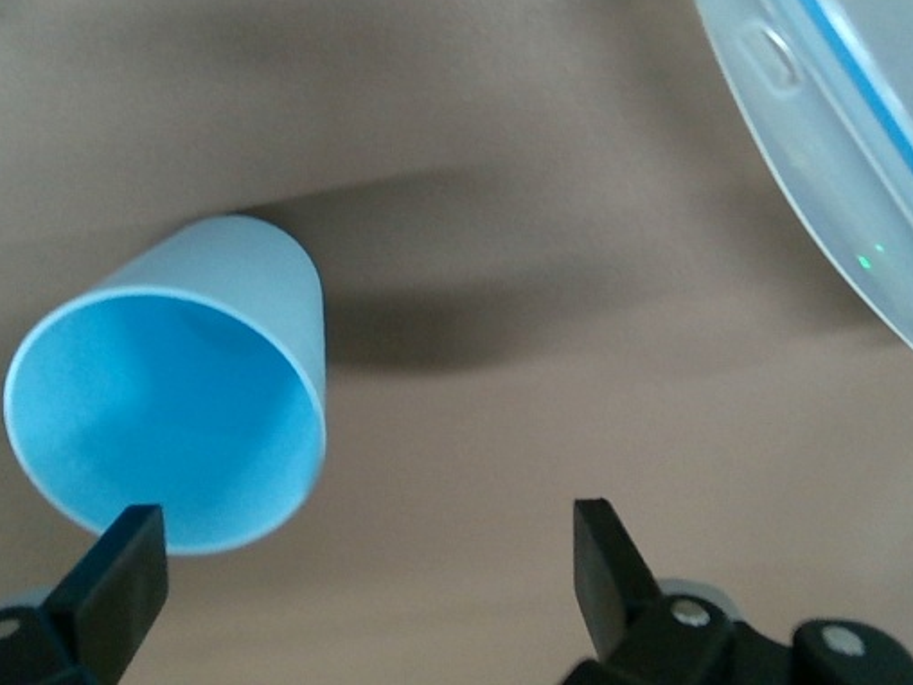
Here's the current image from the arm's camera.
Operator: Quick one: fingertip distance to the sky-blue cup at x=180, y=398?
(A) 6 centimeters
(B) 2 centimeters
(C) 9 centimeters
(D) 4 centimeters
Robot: C
